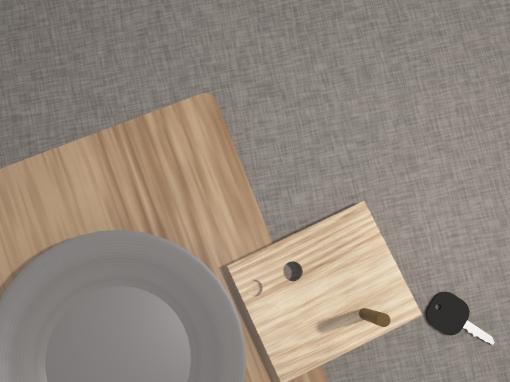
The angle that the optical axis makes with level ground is 81°.
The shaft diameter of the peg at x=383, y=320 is 8 millimetres.
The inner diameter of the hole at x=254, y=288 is 11 millimetres.
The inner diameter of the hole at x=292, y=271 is 13 millimetres.
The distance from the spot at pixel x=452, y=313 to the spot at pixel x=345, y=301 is 75 millimetres.
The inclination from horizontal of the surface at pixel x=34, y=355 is 25°.
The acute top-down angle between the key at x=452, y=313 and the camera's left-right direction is 34°.
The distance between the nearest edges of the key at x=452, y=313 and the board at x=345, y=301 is 5 millimetres.
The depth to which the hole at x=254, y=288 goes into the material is 4 millimetres.
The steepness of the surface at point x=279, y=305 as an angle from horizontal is 0°.
